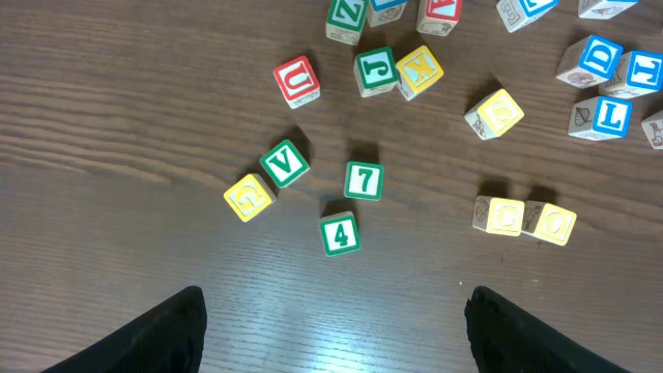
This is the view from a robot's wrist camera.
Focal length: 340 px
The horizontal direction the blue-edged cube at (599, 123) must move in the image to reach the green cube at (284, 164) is left.
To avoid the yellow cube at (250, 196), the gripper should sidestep right.
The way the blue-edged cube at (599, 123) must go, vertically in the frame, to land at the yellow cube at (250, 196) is down.
